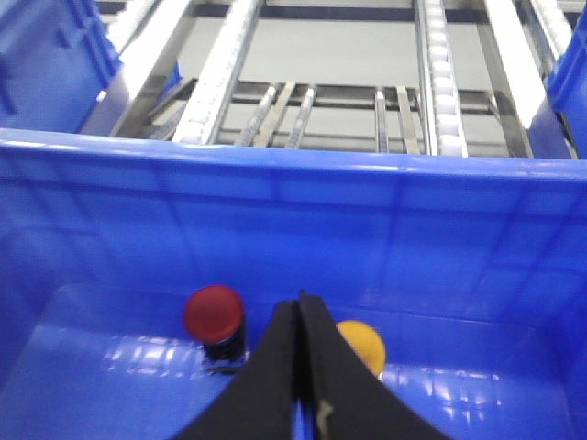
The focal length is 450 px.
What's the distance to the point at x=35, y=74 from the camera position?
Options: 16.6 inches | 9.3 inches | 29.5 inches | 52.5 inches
16.6 inches
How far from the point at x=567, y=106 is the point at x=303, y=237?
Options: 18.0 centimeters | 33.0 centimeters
33.0 centimeters
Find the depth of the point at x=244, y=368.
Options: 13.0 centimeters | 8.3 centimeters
8.3 centimeters
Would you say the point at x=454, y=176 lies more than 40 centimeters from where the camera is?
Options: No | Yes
No
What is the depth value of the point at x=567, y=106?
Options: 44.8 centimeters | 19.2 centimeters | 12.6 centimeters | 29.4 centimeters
44.8 centimeters
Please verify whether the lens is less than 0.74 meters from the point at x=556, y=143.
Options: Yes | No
Yes
